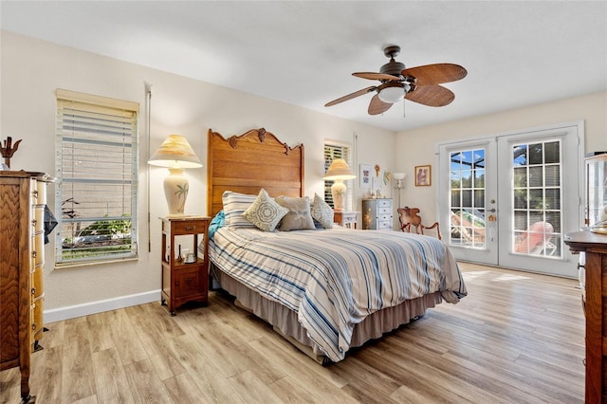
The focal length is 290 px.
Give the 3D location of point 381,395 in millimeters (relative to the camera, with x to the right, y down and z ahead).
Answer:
(428, 1061, 1592)

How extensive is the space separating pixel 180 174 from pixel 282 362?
2.13 meters

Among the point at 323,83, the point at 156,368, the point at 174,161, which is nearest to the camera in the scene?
the point at 156,368

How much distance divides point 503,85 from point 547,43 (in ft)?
3.31

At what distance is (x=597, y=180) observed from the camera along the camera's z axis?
3.00 m

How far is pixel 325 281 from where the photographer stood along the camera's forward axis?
181 centimetres

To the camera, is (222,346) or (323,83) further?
(323,83)

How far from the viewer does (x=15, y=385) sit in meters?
1.68

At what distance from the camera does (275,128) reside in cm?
413

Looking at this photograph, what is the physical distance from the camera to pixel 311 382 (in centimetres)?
171

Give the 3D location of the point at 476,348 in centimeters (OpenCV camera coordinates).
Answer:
(125, 105, 209)

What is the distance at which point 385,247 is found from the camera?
2.22 m

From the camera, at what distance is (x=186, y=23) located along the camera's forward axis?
2.35 metres

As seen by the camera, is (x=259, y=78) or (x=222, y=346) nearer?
(x=222, y=346)

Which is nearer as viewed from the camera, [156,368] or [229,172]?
[156,368]

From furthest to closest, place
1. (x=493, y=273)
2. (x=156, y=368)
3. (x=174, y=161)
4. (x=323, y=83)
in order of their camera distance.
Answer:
1. (x=493, y=273)
2. (x=323, y=83)
3. (x=174, y=161)
4. (x=156, y=368)

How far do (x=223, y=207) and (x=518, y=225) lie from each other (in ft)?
14.5

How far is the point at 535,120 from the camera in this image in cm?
429

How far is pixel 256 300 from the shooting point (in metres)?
2.52

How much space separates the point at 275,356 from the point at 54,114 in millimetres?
2841

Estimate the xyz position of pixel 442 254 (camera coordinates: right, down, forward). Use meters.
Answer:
(1.24, 0.47, 2.59)

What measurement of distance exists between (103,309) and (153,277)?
50cm

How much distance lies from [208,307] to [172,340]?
0.70m
